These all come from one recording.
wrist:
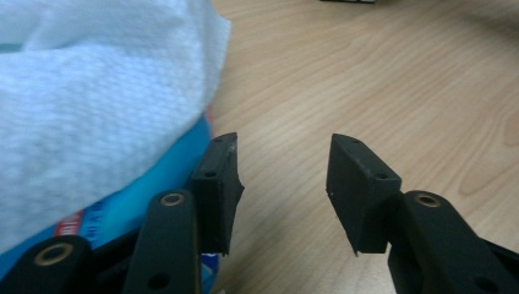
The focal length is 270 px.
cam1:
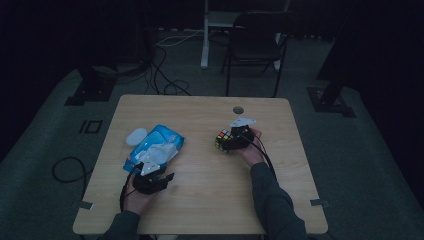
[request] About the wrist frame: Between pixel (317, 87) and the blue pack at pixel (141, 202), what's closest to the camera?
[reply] I'd say the blue pack at pixel (141, 202).
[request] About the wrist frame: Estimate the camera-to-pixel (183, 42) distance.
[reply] About 10.2 centimeters from the camera.
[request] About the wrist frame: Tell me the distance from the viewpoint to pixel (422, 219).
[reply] Depth: 6.1 centimeters.
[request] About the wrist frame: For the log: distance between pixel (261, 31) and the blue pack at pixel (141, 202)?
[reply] Close to 18.3 centimeters.
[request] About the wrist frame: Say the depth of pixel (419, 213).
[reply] 6.4 centimeters from the camera.
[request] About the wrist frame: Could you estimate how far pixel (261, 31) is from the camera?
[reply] The camera is 21.8 centimeters from pixel (261, 31).
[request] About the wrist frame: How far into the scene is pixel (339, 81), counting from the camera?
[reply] Roughly 19.1 centimeters from the viewpoint.
